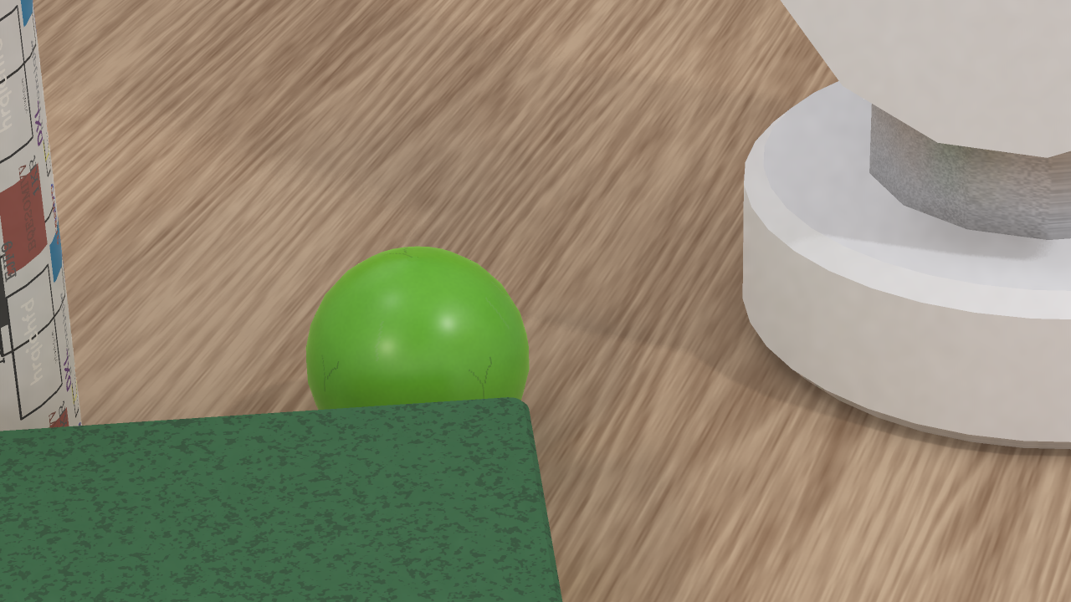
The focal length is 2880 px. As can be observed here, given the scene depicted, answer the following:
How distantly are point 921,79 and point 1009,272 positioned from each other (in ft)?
0.14

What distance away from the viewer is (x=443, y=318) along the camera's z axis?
53.7 cm

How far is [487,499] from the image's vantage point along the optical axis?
1.596ft

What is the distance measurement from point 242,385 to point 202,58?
6.82 inches

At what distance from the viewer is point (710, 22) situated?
756 millimetres

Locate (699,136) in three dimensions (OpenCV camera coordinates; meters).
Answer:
(0.039, -0.040, 0.694)

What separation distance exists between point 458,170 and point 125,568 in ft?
0.75

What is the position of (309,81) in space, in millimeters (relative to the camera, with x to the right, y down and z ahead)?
(-57, -56, 729)

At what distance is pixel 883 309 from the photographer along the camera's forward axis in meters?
0.56

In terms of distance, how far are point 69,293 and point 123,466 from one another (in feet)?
0.45

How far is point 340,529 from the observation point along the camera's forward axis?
47.9 cm

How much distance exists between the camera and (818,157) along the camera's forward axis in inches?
23.63

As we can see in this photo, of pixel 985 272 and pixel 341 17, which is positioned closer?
pixel 985 272

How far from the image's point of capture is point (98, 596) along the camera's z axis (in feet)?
1.52

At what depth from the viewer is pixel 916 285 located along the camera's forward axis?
55.3 cm

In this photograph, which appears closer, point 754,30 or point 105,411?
point 105,411

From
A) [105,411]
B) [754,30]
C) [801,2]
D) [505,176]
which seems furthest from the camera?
[754,30]

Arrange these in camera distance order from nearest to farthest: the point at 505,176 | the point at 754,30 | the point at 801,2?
the point at 801,2 < the point at 505,176 < the point at 754,30

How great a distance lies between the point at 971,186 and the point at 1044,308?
3.3 centimetres

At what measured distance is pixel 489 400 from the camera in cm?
51.6

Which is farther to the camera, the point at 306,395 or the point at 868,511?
the point at 306,395

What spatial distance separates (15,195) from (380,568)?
10.2cm

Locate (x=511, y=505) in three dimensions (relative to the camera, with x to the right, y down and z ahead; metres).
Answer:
(-0.004, 0.034, 0.485)
